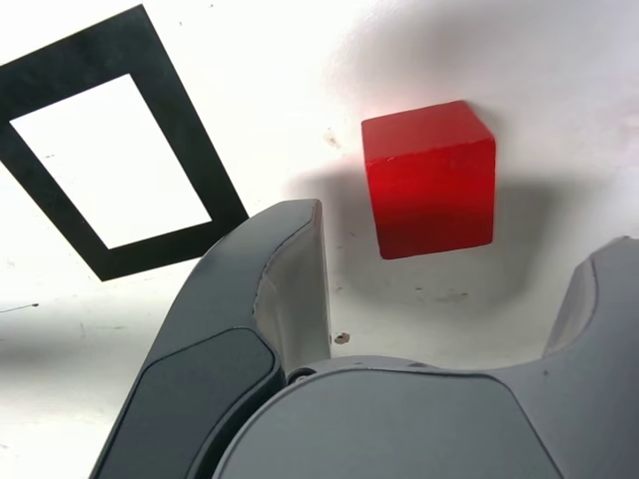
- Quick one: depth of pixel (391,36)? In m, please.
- The camera is 0.136 m from pixel (391,36).
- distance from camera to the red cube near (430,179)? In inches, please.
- That's 4.8 in.
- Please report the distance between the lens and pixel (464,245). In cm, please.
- I'd estimate 13.7 cm.
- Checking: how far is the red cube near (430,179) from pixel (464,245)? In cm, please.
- 3.0 cm
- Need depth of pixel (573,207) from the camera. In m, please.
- Looks like 0.169 m.
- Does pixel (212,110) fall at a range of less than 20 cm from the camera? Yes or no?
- Yes.
